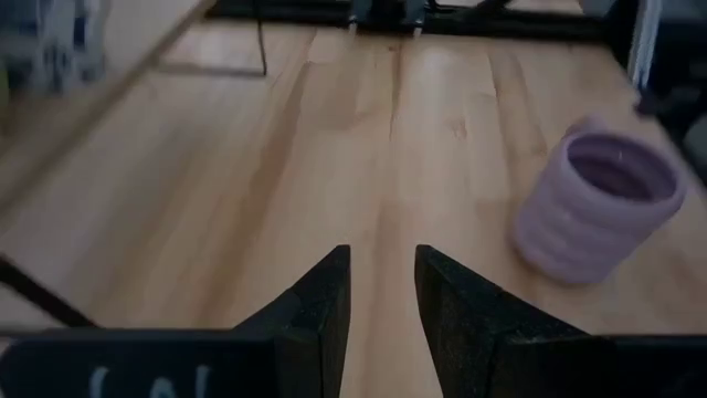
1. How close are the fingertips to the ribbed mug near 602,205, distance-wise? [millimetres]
approximately 198 mm
